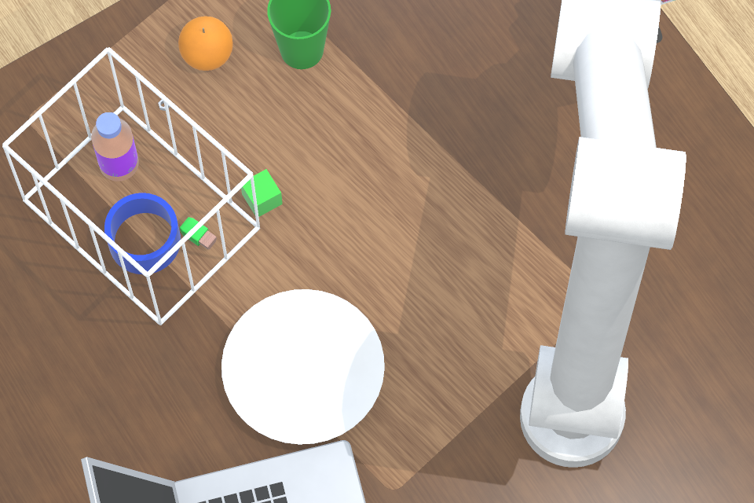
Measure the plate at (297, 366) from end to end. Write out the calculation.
Physical span: about 20.0 cm
Edge pixels: (221, 366), (384, 366)
Span in pixels = 384 - 221 = 163 px
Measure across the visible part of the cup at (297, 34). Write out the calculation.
Physical span: about 6.6 cm
Edge pixels: (274, 34), (326, 34)
Span in pixels = 326 - 274 = 52 px
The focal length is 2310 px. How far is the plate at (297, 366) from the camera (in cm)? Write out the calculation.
Distance = focal length * physical span / span in pixels = 2310 * 20.0 / 163 = 283.4 cm
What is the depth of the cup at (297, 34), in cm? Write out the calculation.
Distance = focal length * physical span / span in pixels = 2310 * 6.6 / 52 = 293.2 cm
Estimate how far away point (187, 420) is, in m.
2.840
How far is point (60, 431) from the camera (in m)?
2.836
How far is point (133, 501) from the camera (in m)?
2.683
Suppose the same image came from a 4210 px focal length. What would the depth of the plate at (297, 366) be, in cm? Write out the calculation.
Distance = focal length * physical span / span in pixels = 4210 * 20.0 / 163 = 516.6 cm
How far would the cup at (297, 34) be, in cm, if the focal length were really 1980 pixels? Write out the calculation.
Distance = focal length * physical span / span in pixels = 1980 * 6.6 / 52 = 251.3 cm
